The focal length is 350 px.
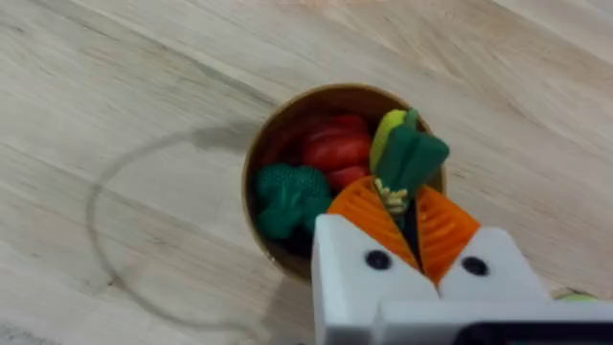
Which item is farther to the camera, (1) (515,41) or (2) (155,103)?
(1) (515,41)

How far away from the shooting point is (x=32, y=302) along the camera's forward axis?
0.305 m

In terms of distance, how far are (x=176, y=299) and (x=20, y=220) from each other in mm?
151

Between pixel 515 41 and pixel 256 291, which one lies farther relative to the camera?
pixel 515 41

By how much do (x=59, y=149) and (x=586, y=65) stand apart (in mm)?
517

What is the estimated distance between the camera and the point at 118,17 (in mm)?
315

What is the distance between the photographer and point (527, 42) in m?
0.353

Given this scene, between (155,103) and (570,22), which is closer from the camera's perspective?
(155,103)

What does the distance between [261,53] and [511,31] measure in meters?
0.253

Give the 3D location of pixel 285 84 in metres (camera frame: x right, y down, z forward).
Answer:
(-0.017, -0.086, 0.328)

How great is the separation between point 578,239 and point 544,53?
192 mm

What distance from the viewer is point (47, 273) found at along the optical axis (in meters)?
0.306

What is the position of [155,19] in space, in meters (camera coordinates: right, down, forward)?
(-0.135, -0.143, 0.318)

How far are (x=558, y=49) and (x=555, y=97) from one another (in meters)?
0.050

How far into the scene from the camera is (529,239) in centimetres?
34.9

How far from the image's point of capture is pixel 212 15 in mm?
323

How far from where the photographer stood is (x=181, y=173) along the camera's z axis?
317 mm

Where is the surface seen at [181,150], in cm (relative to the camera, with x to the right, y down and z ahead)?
(-11.1, -2.3, 31.8)

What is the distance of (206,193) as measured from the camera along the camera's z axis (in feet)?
1.047

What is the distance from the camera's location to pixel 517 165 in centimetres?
34.9

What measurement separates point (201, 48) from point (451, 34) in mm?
243
